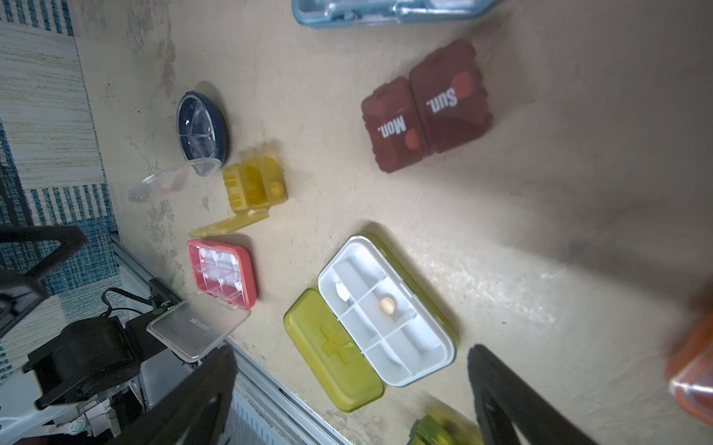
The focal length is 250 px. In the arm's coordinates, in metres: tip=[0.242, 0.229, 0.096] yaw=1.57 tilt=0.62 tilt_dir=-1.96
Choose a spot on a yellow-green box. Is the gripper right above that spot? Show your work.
Yellow-green box: pixel (370, 312)
Spot straight below the gripper: (425, 276)
Error right in the picture ~ -0.030 m
Error up in the picture ~ -0.026 m
Picture right, in the arm's axes = (cos(yaw), sin(yaw)) = (cos(1.57), sin(1.57)) = (0.001, 1.000)
Picture up, in the arm's axes = (-sin(yaw), cos(yaw)) = (-1.000, 0.001)
Move = error right * picture right + error up * picture up = -0.030 * (0.001, 1.000) + (-0.026) * (-1.000, 0.001) = (0.026, -0.030) m
New position = tip + move = (0.242, 0.229) + (0.026, -0.030) = (0.268, 0.199) m
Length of the move = sqrt(0.026**2 + (-0.030)**2) = 0.040 m
Lined up (within 0.02 m)? 0.040 >= 0.02, so no
